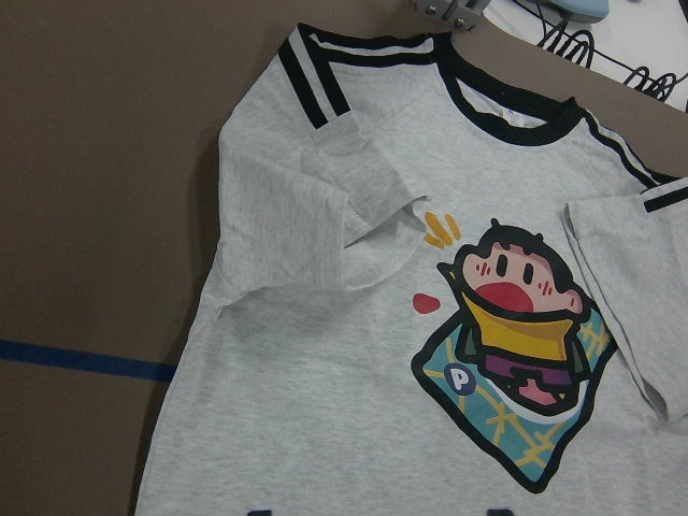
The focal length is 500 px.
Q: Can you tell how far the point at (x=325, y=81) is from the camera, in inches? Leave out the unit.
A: 14.5
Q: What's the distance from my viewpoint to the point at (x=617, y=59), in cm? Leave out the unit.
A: 78.6
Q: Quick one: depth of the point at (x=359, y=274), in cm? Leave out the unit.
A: 32.9
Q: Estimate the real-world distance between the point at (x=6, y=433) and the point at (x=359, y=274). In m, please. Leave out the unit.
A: 0.213
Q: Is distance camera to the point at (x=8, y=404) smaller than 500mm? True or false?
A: true
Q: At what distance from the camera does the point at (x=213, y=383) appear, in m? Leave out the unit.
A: 0.299
